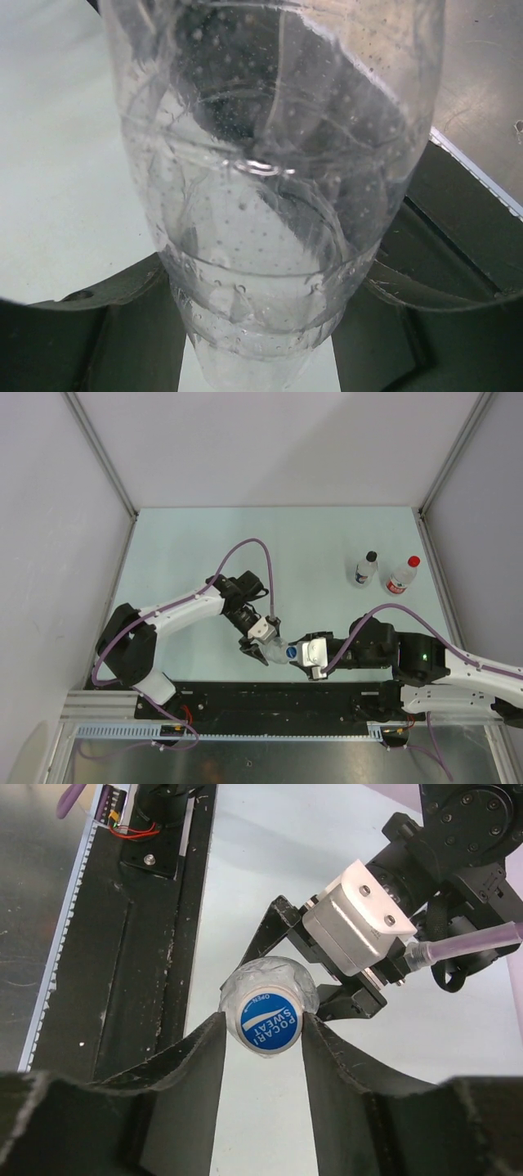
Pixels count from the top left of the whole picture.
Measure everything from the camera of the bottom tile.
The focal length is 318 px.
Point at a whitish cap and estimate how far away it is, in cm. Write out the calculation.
Pixel: (271, 1021)
Edge pixels: (269, 986), (269, 1054)
Size in the image = 1054 - 986 = 68 px
Physical size ~ 2.9 cm
Distance from the camera = focal length * physical size / size in the image = 318 * 2.9 / 68 = 13.6 cm
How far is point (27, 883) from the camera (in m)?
0.36
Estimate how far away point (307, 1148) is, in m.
0.41
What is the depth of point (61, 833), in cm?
39.7
